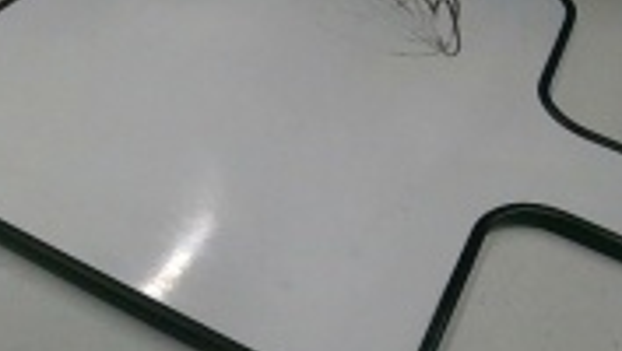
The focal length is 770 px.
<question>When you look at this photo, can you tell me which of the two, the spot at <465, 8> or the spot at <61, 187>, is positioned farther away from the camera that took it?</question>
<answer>spot at <465, 8></answer>
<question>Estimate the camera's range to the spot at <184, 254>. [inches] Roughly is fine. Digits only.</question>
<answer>7</answer>
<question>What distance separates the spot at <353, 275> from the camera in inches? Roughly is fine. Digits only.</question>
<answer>7</answer>
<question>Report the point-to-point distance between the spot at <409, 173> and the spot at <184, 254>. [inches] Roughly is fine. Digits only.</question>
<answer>3</answer>
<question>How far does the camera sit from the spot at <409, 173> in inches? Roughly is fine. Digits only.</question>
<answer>8</answer>
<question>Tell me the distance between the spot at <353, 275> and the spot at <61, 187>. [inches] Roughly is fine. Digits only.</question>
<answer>3</answer>
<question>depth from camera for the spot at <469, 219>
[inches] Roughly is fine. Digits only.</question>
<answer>8</answer>
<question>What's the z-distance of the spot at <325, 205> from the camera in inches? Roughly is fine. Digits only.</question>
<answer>8</answer>
